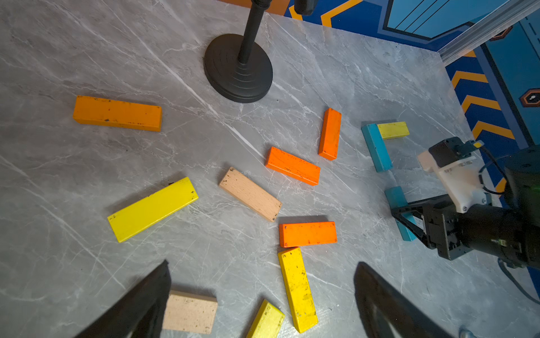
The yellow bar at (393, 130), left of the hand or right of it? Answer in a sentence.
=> For alignment with the yellow bar at (393, 130), the direction of travel is right.
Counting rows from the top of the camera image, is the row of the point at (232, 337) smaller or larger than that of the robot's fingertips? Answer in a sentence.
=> The row number is larger for the point at (232, 337).
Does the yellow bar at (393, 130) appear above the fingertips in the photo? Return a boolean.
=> True.
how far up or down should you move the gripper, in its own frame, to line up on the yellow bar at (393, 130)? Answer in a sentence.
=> The TCP, moving up or down in the gripper's own frame to center on the yellow bar at (393, 130), needs to go 2.9 centimetres down.
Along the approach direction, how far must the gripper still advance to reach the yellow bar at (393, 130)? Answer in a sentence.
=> Along the tool axis, the yellow bar at (393, 130) sits beyond the tool tip by 32.4 centimetres.
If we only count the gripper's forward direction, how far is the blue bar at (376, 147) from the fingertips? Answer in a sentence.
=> Only counting the approach direction, the blue bar at (376, 147) is forward of the fingertip plane by 27.9 centimetres.
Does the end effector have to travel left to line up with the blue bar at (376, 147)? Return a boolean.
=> false
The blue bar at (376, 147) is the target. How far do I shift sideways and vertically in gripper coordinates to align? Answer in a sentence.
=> The in-plane displacement from the gripper axis to the blue bar at (376, 147) amounts to 21.7 centimetres right and 4.8 centimetres down.
